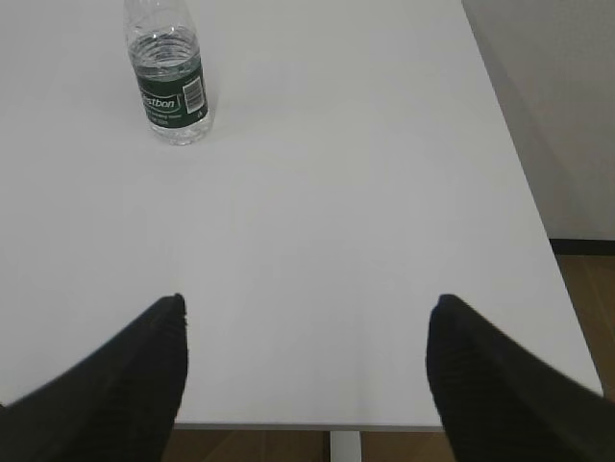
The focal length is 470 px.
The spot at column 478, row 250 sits 402 mm from the camera.
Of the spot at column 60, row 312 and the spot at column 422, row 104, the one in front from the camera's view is the spot at column 60, row 312.
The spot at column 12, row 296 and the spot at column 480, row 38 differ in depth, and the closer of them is the spot at column 12, row 296.
